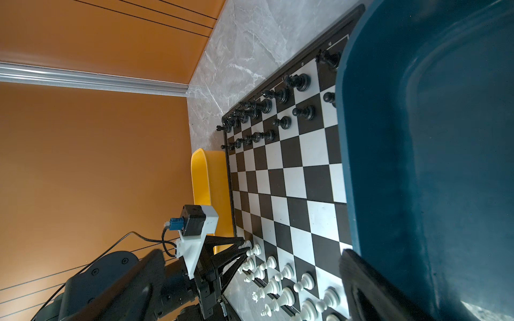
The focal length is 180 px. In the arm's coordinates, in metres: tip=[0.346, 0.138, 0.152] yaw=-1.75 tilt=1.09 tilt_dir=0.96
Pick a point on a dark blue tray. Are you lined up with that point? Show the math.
Dark blue tray: at (431, 166)
Spot straight below the gripper: (376, 208)
Gap right in the picture ≈ 0.032 m
Gap up in the picture ≈ 0.039 m
Picture right, in the arm's axes = (cos(yaw), sin(yaw)) = (cos(-1.75), sin(-1.75)) = (-0.178, -0.984)
Picture up, in the arm's axes = (-sin(yaw), cos(yaw)) = (0.984, -0.178)
Move = gap right * picture right + gap up * picture up = 0.032 * (-0.178, -0.984) + 0.039 * (0.984, -0.178) = (0.033, -0.038) m
Goal = tip + move = (0.346, 0.138) + (0.033, -0.038) = (0.379, 0.100) m
Length of the move = sqrt(0.033^2 + (-0.038)^2) = 0.050 m
Lined up (within 0.02 m)? 0.050 >= 0.02, so no
